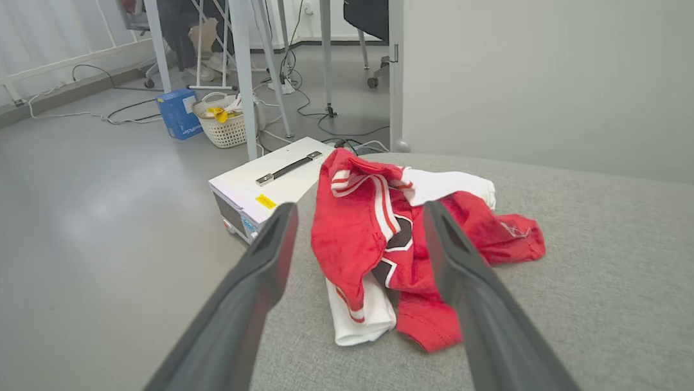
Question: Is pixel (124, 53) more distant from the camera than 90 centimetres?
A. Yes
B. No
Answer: A

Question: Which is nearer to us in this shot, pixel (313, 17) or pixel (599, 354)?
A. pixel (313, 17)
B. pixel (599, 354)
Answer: B

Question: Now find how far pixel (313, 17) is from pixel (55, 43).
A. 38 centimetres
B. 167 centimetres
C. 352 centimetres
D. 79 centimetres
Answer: B

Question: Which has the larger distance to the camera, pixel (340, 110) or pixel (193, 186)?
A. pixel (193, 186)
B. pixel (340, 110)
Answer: B

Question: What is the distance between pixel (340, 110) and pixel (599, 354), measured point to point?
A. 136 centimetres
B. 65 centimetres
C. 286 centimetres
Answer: A

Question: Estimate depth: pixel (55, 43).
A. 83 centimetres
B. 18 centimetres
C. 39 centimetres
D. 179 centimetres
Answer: D

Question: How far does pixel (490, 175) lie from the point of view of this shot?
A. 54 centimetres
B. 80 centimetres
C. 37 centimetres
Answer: C

